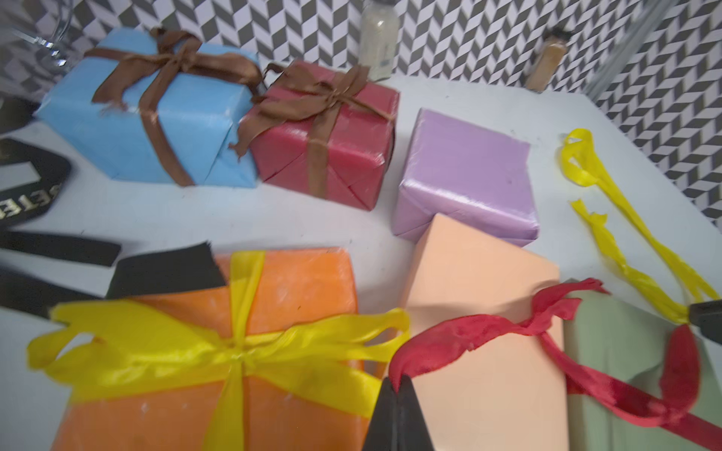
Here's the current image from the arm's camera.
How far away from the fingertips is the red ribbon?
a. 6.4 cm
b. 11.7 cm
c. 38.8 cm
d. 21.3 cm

d

